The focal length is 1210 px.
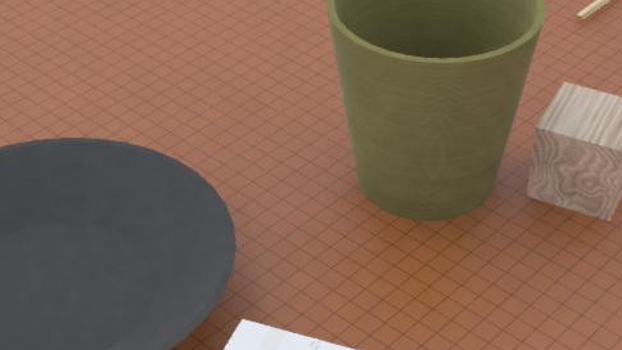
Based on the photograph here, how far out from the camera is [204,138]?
535 millimetres

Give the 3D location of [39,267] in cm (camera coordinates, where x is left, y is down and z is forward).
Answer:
(10.3, 3.5, 46.6)

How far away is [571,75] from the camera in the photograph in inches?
22.43

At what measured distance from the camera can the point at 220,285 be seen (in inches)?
16.87

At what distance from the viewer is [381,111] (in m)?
0.453

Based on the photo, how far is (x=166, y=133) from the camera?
1.766ft

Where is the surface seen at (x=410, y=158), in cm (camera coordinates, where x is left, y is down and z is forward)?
(-3.8, -0.6, 46.5)

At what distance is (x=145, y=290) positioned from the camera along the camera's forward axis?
17.90 inches

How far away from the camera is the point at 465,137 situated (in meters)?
0.456

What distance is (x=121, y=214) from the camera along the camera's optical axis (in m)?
0.484

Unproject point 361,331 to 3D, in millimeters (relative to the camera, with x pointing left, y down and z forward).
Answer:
(-19, 57, 441)

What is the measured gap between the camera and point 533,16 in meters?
0.460
